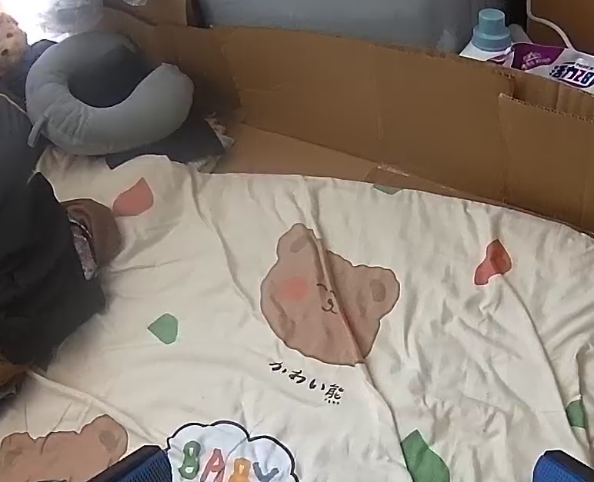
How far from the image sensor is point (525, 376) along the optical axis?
611 millimetres

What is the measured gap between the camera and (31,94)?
91.8cm

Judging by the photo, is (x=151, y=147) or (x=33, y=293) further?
(x=151, y=147)

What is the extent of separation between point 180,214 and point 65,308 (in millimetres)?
237

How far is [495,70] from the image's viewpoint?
2.216ft

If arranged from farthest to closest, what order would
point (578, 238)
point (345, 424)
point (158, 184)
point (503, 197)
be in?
point (158, 184) > point (503, 197) > point (578, 238) > point (345, 424)

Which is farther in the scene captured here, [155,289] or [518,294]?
[155,289]

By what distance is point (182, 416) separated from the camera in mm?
683

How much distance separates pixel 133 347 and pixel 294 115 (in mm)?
470

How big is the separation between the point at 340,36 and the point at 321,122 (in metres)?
0.181

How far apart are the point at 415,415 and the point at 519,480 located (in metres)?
0.140

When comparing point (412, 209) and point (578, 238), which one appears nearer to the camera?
point (578, 238)

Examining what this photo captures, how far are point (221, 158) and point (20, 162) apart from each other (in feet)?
1.191

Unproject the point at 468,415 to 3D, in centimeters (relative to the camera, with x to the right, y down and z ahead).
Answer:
(19.0, 19.3, 59.9)

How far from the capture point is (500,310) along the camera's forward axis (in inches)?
26.68

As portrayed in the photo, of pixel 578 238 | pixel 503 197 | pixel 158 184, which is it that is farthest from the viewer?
pixel 158 184

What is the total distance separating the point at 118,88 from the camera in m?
0.973

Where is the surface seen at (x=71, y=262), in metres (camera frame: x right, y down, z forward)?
(-0.328, 0.023, 0.793)

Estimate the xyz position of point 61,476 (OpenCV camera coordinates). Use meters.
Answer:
(-0.313, 0.290, 0.658)

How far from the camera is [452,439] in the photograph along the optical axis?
23.04 inches

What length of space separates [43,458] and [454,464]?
0.531m

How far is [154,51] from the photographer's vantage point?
1.015 metres

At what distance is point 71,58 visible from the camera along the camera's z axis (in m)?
0.964
